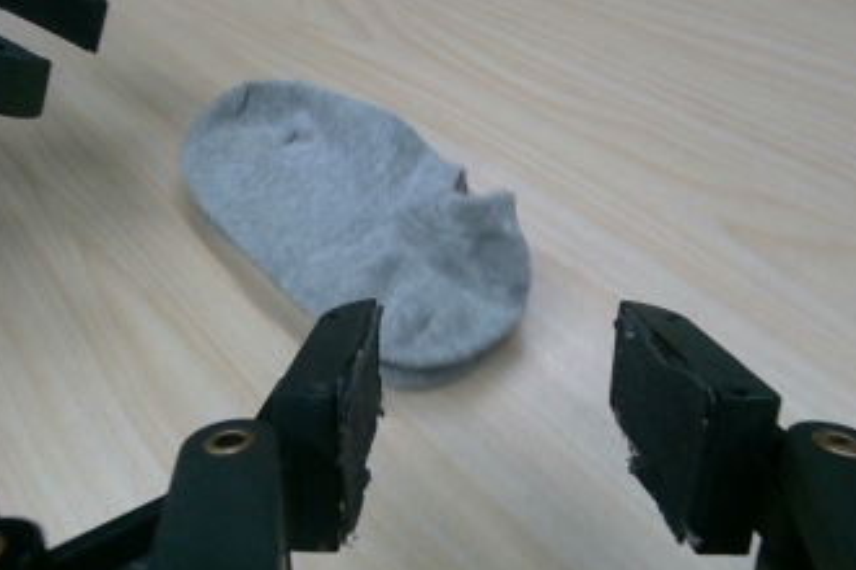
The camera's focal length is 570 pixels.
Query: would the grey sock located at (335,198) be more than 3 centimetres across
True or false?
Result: true
